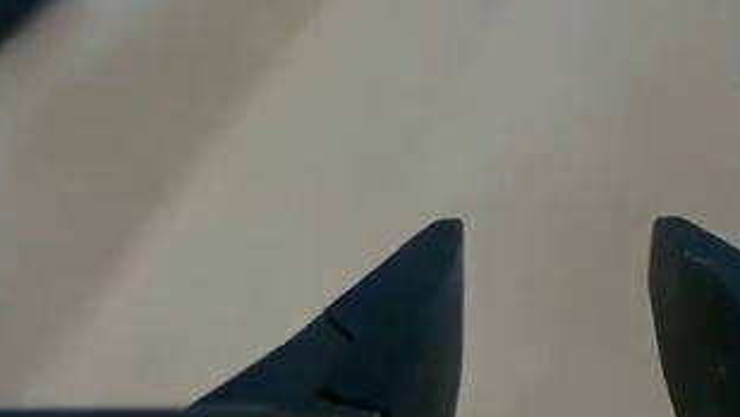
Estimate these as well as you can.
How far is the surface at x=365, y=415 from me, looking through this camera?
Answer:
Around 6.3 cm.
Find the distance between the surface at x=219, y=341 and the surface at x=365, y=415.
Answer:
Around 11.3 cm.
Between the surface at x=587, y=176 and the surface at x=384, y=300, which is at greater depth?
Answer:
The surface at x=587, y=176.
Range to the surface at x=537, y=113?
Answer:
Around 19.5 cm.
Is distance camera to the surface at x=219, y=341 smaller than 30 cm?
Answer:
Yes.
